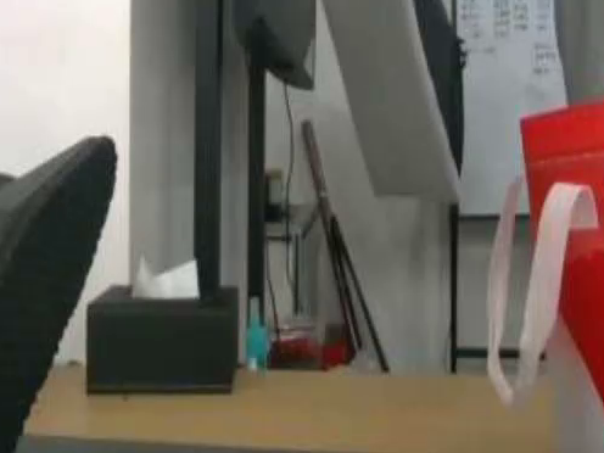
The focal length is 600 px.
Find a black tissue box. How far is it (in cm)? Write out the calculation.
Location: (150, 346)
Endpoints: (87, 339), (238, 339)
Apparent size = 238 − 87 = 151 px
Real size ≈ 20.6 cm
Distance from the camera = focal length × real size / apparent size = 600 × 20.6 / 151 = 81.9 cm
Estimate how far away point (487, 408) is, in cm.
80.4
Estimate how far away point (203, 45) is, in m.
1.046
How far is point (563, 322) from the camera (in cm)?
41.2
